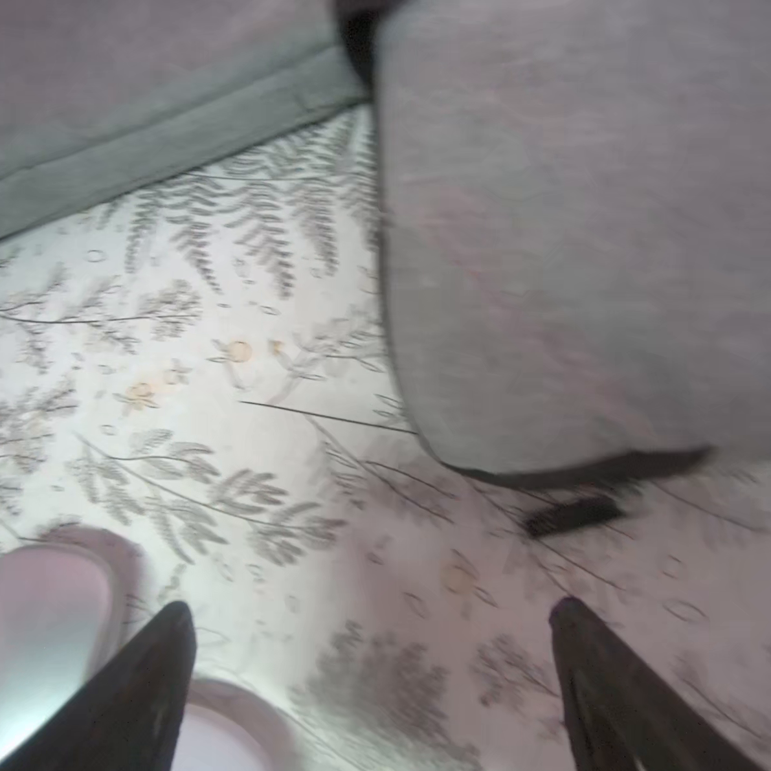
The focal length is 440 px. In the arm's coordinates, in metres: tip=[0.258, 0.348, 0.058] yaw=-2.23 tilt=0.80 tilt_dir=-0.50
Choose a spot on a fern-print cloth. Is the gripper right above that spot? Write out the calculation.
Fern-print cloth: at (174, 416)
Going straight down, the gripper lands at: (396, 606)
Gap right in the picture ≈ -0.084 m
Gap up in the picture ≈ 0.060 m
Picture right, in the arm's axes = (cos(yaw), sin(yaw)) = (cos(-2.23), sin(-2.23)) = (-0.612, -0.790)
Picture up, in the arm's axes = (-sin(yaw), cos(yaw)) = (0.790, -0.612)
Move = gap right × picture right + gap up × picture up = -0.084 × (-0.612, -0.790) + 0.060 × (0.790, -0.612) = (0.099, 0.030) m
New position = tip + move = (0.258, 0.348) + (0.099, 0.030) = (0.357, 0.378) m
Distance to move = √(0.099² + 0.030²) = 0.103 m
Lined up (within 0.02 m)? 0.103 ≥ 0.02, so no
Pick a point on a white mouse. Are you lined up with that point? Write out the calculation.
White mouse: at (221, 733)
Going straight down, the gripper lands at: (396, 606)
Gap right in the picture ≈ -0.050 m
Gap up in the picture ≈ -0.031 m
Picture right, in the arm's axes = (cos(yaw), sin(yaw)) = (cos(-2.23), sin(-2.23)) = (-0.612, -0.790)
Picture up, in the arm's axes = (-sin(yaw), cos(yaw)) = (0.790, -0.612)
Move = gap right × picture right + gap up × picture up = -0.050 × (-0.612, -0.790) + (-0.031) × (0.790, -0.612) = (0.006, 0.058) m
New position = tip + move = (0.258, 0.348) + (0.006, 0.058) = (0.264, 0.406) m
Distance to move = √(0.006² + 0.058²) = 0.058 m
Lined up (within 0.02 m)? 0.058 ≥ 0.02, so no
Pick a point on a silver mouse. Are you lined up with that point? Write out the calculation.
Silver mouse: at (18, 639)
Going straight down, the gripper lands at: (396, 606)
Gap right in the picture ≈ -0.116 m
Gap up in the picture ≈ -0.010 m
Picture right, in the arm's axes = (cos(yaw), sin(yaw)) = (cos(-2.23), sin(-2.23)) = (-0.612, -0.790)
Picture up, in the arm's axes = (-sin(yaw), cos(yaw)) = (0.790, -0.612)
Move = gap right × picture right + gap up × picture up = -0.116 × (-0.612, -0.790) + (-0.010) × (0.790, -0.612) = (0.063, 0.098) m
New position = tip + move = (0.258, 0.348) + (0.063, 0.098) = (0.321, 0.446) m
Distance to move = √(0.063² + 0.098²) = 0.117 m
Lined up (within 0.02 m)? 0.117 ≥ 0.02, so no
